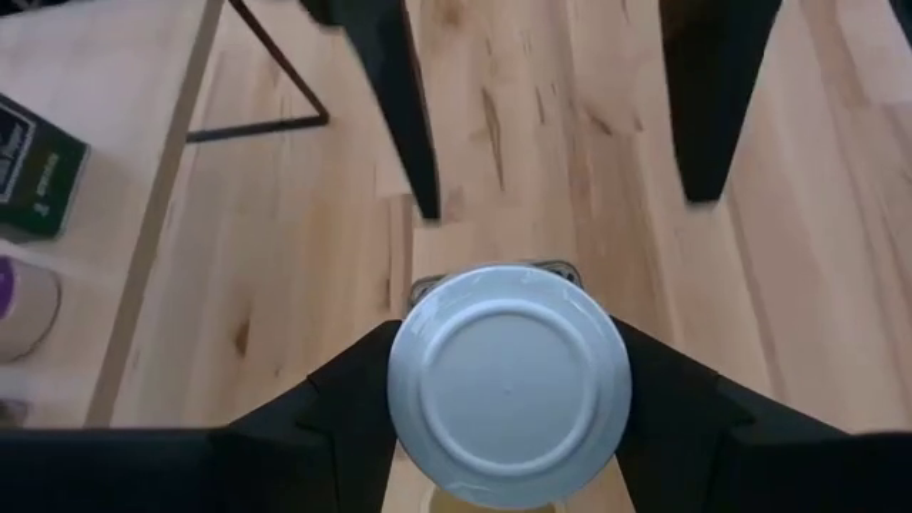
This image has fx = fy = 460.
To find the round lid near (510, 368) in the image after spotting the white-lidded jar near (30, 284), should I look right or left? right
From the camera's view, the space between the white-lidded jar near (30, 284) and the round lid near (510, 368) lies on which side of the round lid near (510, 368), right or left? left
